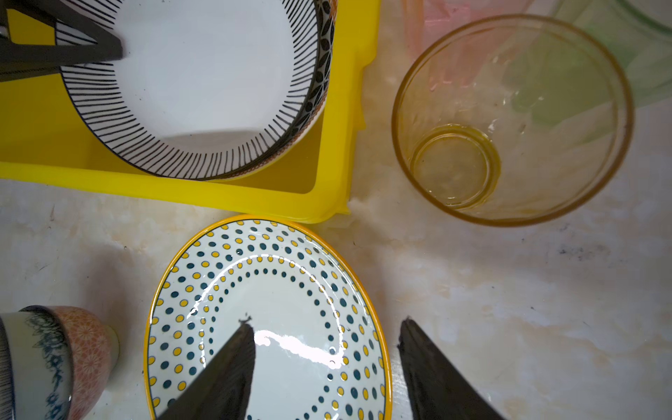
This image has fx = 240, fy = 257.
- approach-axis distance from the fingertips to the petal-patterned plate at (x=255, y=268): 0.10 metres
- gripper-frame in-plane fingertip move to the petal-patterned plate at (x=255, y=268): 0.06 metres left and 0.06 metres down
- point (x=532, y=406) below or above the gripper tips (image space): below
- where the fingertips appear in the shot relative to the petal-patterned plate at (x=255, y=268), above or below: below
